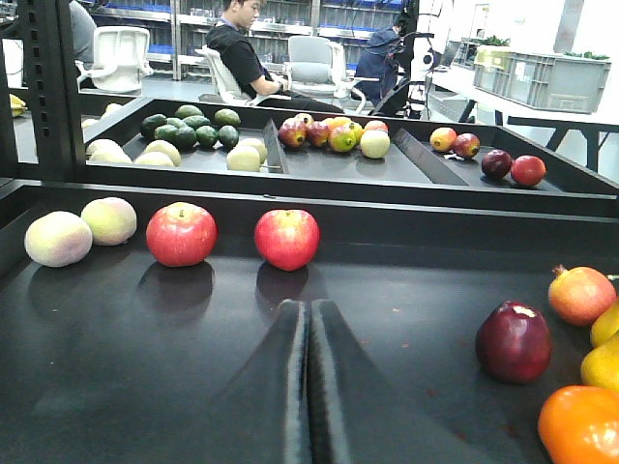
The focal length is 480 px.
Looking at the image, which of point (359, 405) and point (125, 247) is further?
point (125, 247)

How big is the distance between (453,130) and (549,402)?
1167 millimetres

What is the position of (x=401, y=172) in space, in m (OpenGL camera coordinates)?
(0.256, 0.122, -1.294)

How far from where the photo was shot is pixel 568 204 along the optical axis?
37.39 inches

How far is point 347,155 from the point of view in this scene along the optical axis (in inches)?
55.54

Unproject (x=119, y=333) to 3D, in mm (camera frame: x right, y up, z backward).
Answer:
(-219, -135, -563)

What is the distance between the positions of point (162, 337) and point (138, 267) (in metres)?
0.177

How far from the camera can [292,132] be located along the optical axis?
1.379 m

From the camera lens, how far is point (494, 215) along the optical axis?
33.09 inches

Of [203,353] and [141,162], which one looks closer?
[203,353]

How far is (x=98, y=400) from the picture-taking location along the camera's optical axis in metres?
0.465

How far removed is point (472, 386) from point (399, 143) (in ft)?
3.653

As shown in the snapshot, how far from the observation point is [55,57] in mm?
752

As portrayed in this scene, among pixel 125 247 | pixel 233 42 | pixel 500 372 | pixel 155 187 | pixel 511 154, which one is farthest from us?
pixel 233 42

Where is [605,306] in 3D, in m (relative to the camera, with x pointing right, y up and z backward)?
(0.382, -0.114, -0.615)

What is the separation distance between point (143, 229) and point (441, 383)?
21.06 inches

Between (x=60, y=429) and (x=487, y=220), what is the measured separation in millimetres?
704

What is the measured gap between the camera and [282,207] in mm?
817

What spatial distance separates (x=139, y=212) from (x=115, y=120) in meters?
0.538

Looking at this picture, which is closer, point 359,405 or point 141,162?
point 359,405

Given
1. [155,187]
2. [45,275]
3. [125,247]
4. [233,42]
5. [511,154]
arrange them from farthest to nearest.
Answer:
[233,42]
[511,154]
[155,187]
[125,247]
[45,275]

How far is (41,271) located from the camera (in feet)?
2.199

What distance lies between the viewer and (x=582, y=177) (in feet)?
3.669
